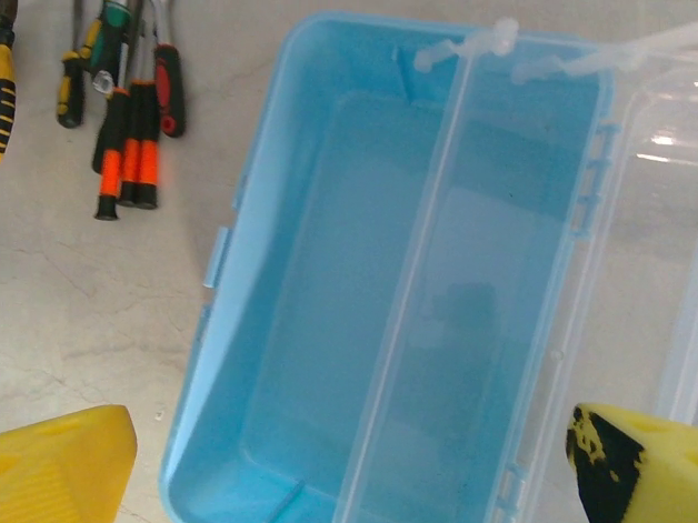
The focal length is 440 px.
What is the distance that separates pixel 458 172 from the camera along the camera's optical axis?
26.2cm

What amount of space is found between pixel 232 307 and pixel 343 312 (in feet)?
0.230

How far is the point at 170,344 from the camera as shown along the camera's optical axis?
30.1 centimetres

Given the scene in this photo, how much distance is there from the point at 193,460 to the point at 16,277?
0.234 metres

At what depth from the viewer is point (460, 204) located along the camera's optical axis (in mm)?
259

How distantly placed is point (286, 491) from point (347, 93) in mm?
247

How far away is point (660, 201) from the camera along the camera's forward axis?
23.5cm

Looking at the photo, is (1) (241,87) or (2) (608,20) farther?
(1) (241,87)

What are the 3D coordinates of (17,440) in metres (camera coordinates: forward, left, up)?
(0.073, 0.057, -0.031)

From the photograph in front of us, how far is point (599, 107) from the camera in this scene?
0.181 meters

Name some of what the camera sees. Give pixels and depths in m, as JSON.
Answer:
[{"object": "orange-handled screwdrivers", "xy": [131, 151], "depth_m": 0.309}, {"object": "light-blue case", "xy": [231, 284], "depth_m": 0.224}]

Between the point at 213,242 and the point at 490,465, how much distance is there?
0.727 ft

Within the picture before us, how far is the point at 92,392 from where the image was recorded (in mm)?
313

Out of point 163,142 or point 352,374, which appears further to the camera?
point 163,142

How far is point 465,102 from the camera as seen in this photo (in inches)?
6.75

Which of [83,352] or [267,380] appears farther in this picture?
[83,352]

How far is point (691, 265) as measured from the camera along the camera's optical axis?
228 mm

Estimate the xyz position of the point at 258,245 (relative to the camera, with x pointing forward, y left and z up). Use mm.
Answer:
(241, 50, 9)
